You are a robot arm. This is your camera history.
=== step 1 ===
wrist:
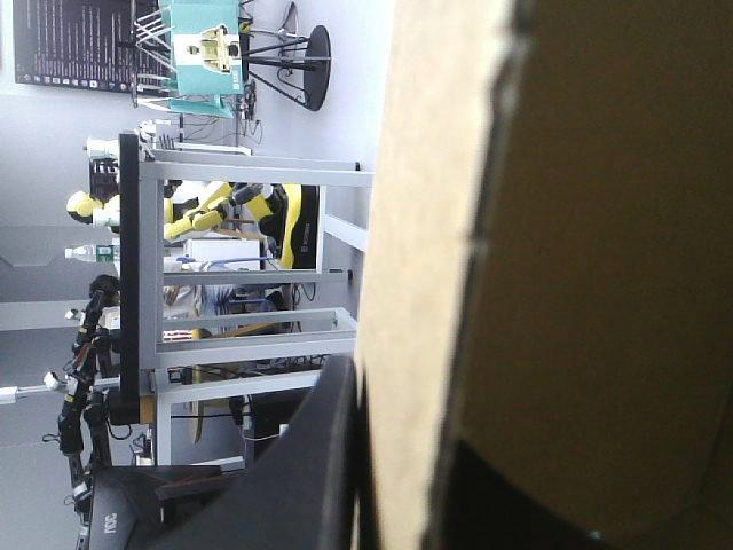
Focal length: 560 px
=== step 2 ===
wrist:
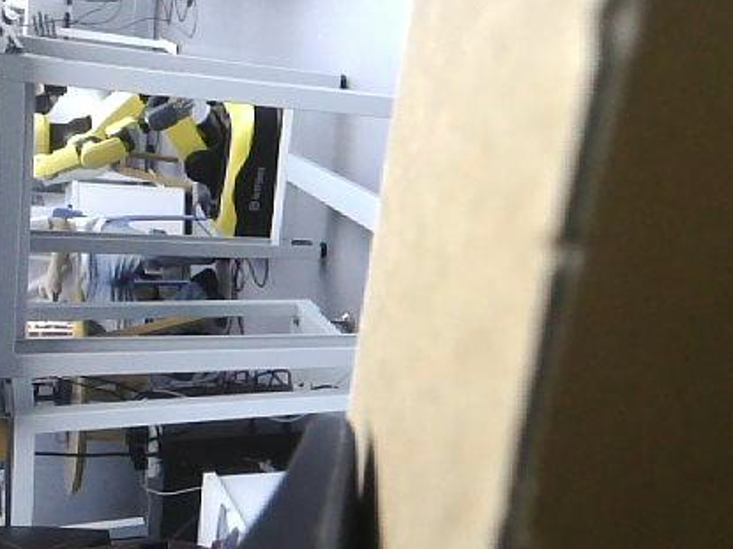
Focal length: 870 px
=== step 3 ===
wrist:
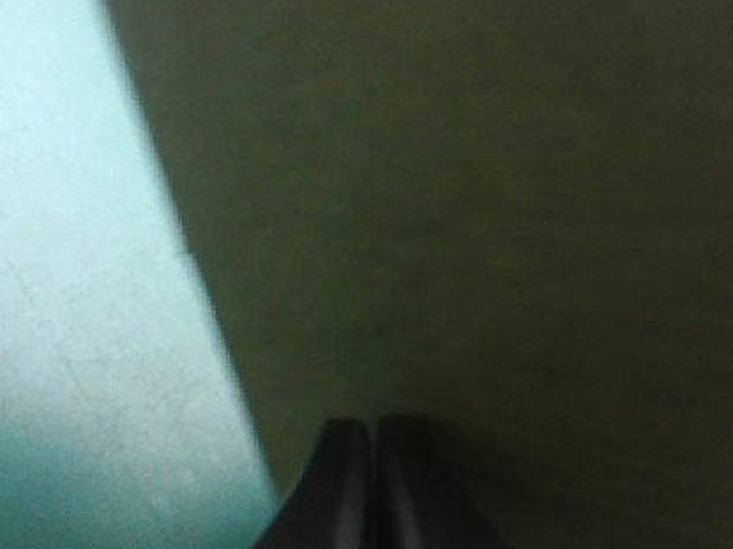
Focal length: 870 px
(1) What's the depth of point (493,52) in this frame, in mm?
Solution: 85
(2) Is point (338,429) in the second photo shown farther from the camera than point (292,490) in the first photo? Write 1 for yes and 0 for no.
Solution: 1
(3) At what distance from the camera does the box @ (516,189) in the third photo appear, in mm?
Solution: 90
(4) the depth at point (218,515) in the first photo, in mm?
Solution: 65
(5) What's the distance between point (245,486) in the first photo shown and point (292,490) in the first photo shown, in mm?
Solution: 6
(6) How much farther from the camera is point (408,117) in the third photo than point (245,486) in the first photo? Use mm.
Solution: 25
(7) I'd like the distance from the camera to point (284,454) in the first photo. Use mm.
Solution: 80
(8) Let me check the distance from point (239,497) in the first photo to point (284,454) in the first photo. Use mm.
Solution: 12
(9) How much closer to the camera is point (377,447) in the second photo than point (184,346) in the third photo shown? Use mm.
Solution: 351
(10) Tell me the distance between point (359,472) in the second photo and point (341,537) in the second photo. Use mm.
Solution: 15
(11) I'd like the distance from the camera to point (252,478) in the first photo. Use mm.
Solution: 73
